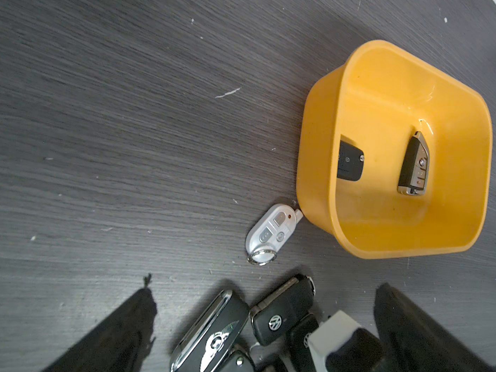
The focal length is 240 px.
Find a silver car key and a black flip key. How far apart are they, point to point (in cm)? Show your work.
Silver car key: pixel (203, 348), depth ≈ 17.7 cm
Black flip key: pixel (286, 306), depth ≈ 21.2 cm
Difference across the image ≈ 6.6 cm
Depth difference = 21.2 - 17.7 = 3.5 cm
Straight-line distance = sqrt(difference across the image^2 + depth difference^2) = sqrt(6.6^2 + 3.5^2) = 7.5 cm
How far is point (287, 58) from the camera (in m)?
0.225
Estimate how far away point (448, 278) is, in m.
0.365
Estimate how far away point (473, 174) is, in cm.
28.0
